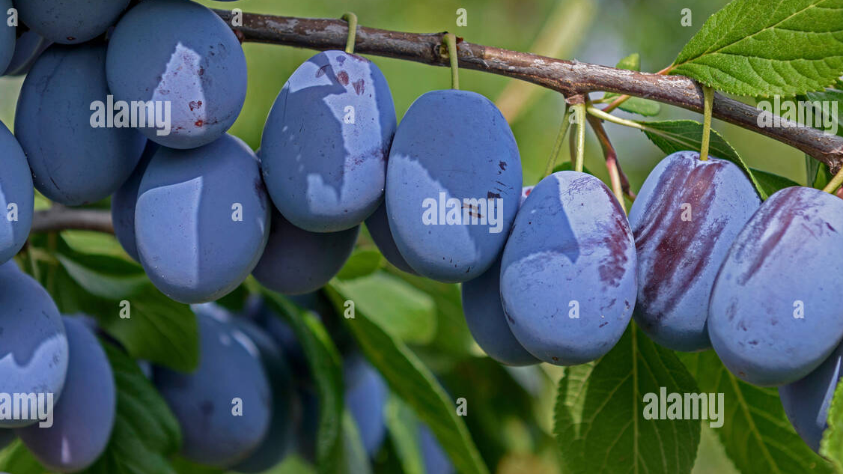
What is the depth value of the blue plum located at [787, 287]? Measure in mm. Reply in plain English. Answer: Maybe 287 mm.
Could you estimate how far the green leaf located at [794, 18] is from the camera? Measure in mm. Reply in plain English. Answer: Depth: 313 mm.
